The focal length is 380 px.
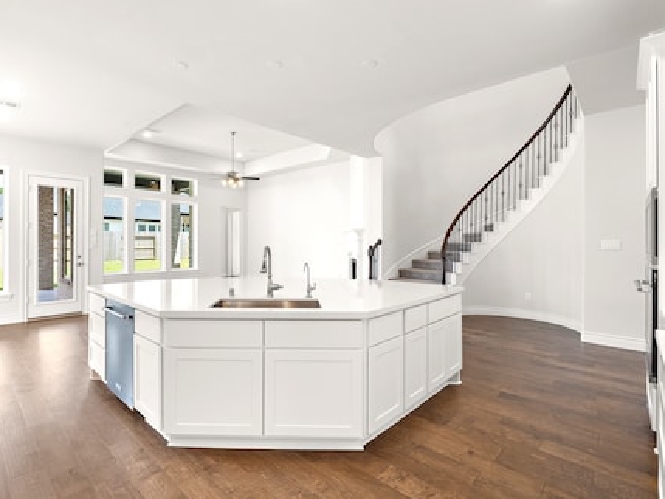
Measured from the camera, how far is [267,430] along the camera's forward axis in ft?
7.77

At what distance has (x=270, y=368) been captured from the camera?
7.75ft

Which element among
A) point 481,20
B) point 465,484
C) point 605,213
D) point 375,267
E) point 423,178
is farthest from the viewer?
point 423,178

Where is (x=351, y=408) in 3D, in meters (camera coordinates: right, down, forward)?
(0.09, 0.98, 2.43)

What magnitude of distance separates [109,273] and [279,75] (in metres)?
5.87

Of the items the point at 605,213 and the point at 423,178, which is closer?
the point at 605,213

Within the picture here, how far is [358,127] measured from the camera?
5035 mm

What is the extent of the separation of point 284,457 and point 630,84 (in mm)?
4854

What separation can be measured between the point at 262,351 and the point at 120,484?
104 cm

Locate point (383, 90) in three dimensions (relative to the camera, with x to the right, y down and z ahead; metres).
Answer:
(0.48, -1.61, 3.92)

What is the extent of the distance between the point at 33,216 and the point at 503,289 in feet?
26.4

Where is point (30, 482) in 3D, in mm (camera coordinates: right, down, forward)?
(-1673, 1284, 1945)

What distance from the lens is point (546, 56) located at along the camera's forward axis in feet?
10.9

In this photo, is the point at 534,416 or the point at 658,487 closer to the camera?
the point at 658,487

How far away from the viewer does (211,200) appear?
9.30 m

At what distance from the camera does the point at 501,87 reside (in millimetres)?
7297

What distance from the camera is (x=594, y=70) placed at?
394cm

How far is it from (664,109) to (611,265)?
10.4 feet

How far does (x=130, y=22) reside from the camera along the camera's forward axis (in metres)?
2.48

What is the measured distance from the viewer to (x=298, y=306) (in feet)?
9.33

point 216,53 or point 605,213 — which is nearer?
point 216,53

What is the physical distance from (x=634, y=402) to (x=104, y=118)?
6.45 m

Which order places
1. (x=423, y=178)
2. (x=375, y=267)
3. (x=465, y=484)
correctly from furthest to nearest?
(x=423, y=178), (x=375, y=267), (x=465, y=484)
